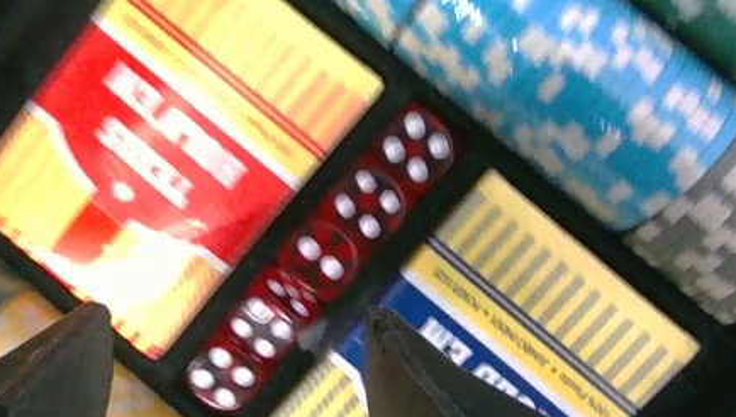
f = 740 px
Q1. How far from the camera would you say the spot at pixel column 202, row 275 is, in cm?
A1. 18.1 cm

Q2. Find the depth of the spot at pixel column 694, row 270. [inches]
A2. 6.9 in

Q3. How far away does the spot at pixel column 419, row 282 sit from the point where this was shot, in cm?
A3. 18.3 cm

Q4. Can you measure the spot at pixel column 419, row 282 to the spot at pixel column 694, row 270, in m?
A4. 0.060 m

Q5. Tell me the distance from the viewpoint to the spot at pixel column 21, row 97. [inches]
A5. 6.9 in

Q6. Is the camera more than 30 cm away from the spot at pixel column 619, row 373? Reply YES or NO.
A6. NO

